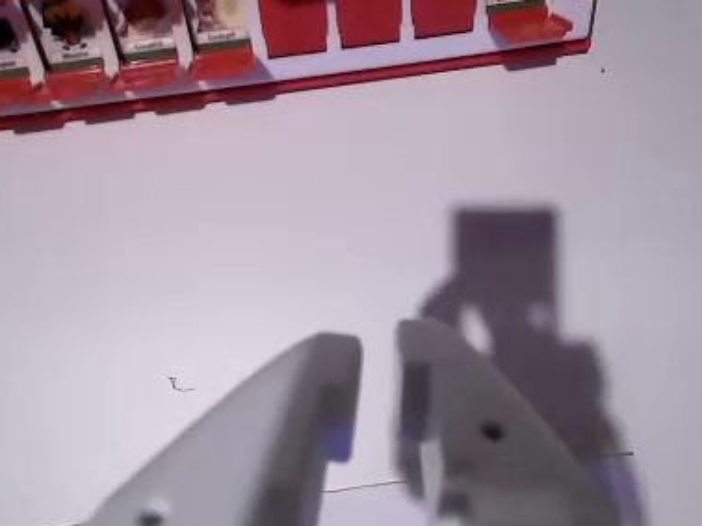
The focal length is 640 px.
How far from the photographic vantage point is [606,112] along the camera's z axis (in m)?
0.295

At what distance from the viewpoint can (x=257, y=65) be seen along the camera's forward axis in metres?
0.272

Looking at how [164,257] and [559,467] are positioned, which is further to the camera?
[164,257]

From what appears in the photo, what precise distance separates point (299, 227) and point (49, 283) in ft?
0.365

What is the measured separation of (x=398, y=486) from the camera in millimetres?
264

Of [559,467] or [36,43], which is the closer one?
[559,467]

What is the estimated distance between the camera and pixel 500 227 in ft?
0.935

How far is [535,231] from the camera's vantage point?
285 millimetres

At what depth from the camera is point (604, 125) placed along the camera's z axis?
0.294 meters

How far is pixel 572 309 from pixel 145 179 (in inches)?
7.66

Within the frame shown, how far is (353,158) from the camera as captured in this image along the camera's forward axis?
287mm

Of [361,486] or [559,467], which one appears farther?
[361,486]

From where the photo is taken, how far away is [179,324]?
0.894 ft

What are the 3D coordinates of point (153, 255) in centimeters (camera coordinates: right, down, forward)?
(-8.6, -0.3, 27.7)

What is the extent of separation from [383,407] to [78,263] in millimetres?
146

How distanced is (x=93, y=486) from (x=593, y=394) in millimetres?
211

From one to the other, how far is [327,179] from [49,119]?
12.8 centimetres

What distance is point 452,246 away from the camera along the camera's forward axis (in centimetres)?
28.3

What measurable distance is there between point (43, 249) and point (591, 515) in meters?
0.264

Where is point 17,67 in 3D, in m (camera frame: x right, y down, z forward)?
(-0.140, -0.082, 0.265)

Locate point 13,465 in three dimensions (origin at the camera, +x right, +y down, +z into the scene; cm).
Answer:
(-13.9, 8.4, 26.0)
